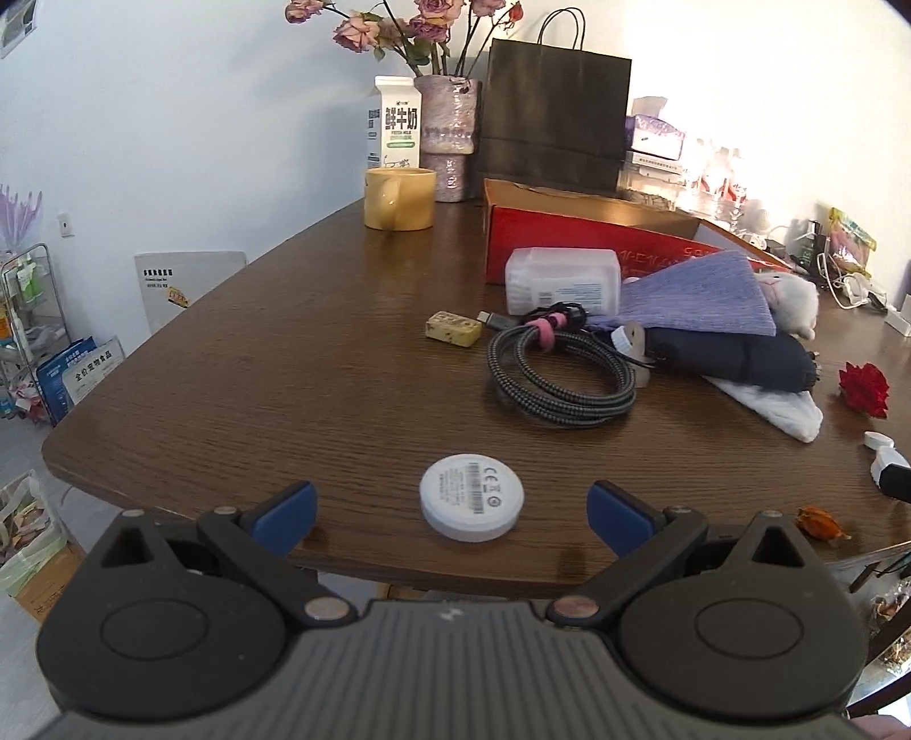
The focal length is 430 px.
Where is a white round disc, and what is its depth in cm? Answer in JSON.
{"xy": [471, 497], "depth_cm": 15.7}
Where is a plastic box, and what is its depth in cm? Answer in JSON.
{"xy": [564, 280], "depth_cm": 28.6}
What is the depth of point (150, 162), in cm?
81.9
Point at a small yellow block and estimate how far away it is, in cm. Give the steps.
Pixel: (451, 329)
Edge pixels: (426, 321), (480, 336)
Apparent size = √((480 - 426)² + (336 - 321)²) = 56 px
Physical size ≈ 3.6 cm
Depth = focal length × physical size / apparent size = 430 × 3.6 / 56 = 27.6 cm
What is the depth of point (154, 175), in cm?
83.9
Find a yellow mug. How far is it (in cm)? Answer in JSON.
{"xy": [400, 198], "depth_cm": 49.3}
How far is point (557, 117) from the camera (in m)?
0.63
